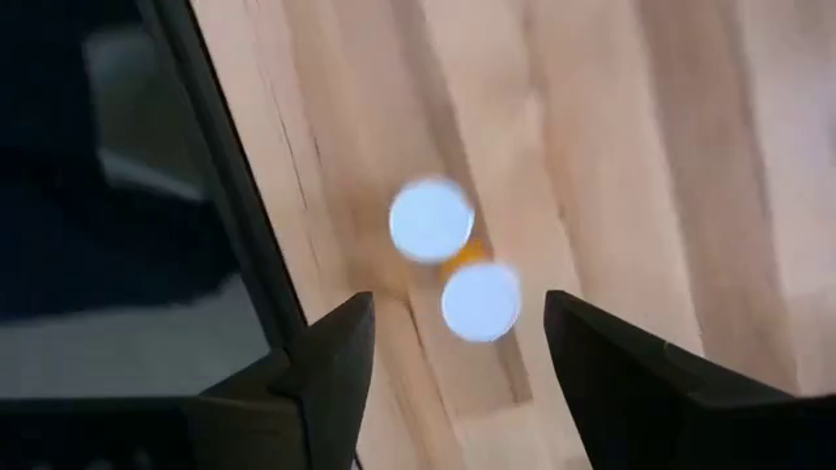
Can you tell me the distance from the gripper's fingers to the white cap seen at x=480, y=298? I need it in centimetres. Just the number. 2.8
